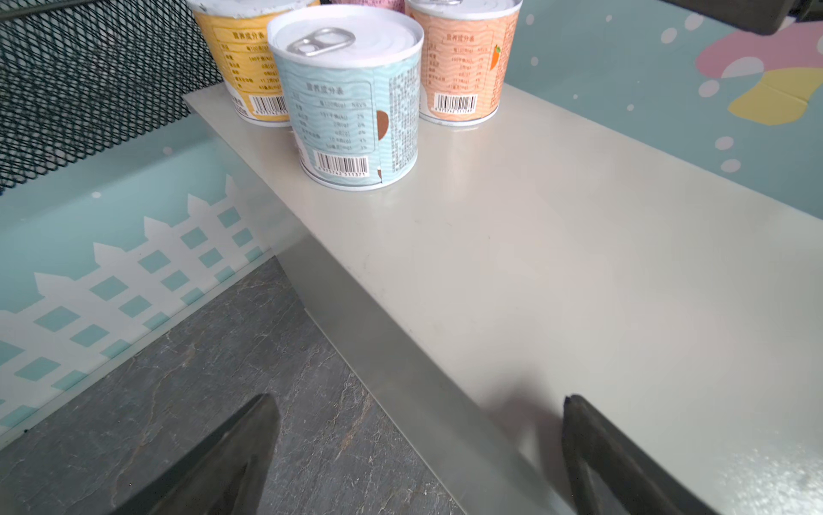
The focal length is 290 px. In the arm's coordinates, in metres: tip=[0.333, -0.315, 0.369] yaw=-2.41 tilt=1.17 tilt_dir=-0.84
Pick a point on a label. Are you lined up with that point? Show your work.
Label: pixel (467, 47)
Going straight down, the gripper lands at: (412, 484)
Offset right in the picture ≈ 0.032 m
Offset up in the picture ≈ 0.173 m
Picture right, in the arm's axes = (cos(yaw), sin(yaw)) = (cos(-2.41), sin(-2.41)) = (-0.744, -0.668)
Picture up, in the arm's axes = (-sin(yaw), cos(yaw)) = (0.668, -0.744)
Move = offset right × picture right + offset up × picture up = 0.032 × (-0.744, -0.668) + 0.173 × (0.668, -0.744) = (0.092, -0.150) m
Target = tip + move = (0.333, -0.315) + (0.092, -0.150) = (0.425, -0.465) m
Length of the move = √(0.092² + (-0.150)²) = 0.176 m
Lined up (within 0.02 m)? 0.176 ≥ 0.02, so no
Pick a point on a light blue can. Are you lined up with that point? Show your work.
Light blue can: pixel (347, 50)
Going straight down, the gripper lands at: (412, 484)
Offset right in the picture ≈ -0.030 m
Offset up in the picture ≈ 0.124 m
Picture right, in the arm's axes = (cos(yaw), sin(yaw)) = (cos(-2.41), sin(-2.41)) = (-0.744, -0.668)
Picture up, in the arm's axes = (-sin(yaw), cos(yaw)) = (0.668, -0.744)
Move = offset right × picture right + offset up × picture up = -0.030 × (-0.744, -0.668) + 0.124 × (0.668, -0.744) = (0.105, -0.072) m
Target = tip + move = (0.333, -0.315) + (0.105, -0.072) = (0.438, -0.387) m
Length of the move = √(0.105² + (-0.072)²) = 0.127 m
Lined up (within 0.02 m)? 0.127 ≥ 0.02, so no
